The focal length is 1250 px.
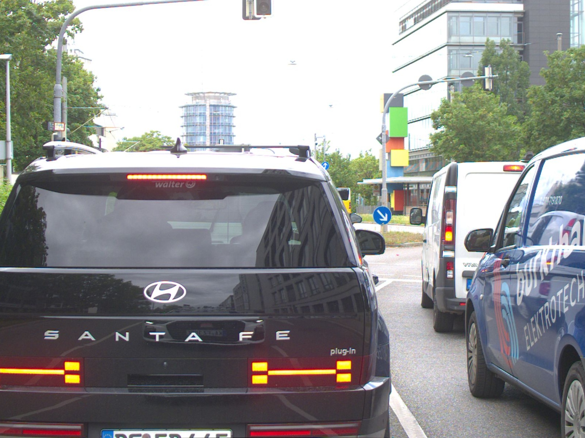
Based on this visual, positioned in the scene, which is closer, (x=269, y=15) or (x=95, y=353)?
(x=95, y=353)

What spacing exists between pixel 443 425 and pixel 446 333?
581 cm

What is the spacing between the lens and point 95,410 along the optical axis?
4.87 m

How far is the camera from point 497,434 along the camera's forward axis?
26.9ft

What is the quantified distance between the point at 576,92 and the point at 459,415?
5844 cm

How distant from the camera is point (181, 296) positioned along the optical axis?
15.9 feet

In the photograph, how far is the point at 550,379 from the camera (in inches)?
285

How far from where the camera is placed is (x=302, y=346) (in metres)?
4.87

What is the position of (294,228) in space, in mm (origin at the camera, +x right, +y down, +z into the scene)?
(10, 35, 4824)

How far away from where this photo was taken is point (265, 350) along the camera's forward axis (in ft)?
16.0

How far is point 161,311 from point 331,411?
0.76m

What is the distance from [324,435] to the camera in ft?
16.2

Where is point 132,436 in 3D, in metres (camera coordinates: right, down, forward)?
(-0.63, 0.85, 4.91)

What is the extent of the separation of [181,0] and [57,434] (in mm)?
24419

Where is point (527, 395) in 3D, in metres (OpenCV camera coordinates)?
(1.52, 1.14, 8.17)

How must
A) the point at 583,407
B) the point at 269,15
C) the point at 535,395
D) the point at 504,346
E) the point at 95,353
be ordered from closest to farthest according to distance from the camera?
the point at 95,353 < the point at 583,407 < the point at 535,395 < the point at 504,346 < the point at 269,15

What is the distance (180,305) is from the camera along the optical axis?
15.9ft

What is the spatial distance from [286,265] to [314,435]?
0.68m

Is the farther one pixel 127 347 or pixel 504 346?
pixel 504 346

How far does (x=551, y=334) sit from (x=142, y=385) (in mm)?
3076

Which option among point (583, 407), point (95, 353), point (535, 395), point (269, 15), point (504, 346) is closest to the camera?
point (95, 353)

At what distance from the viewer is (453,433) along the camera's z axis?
26.5ft
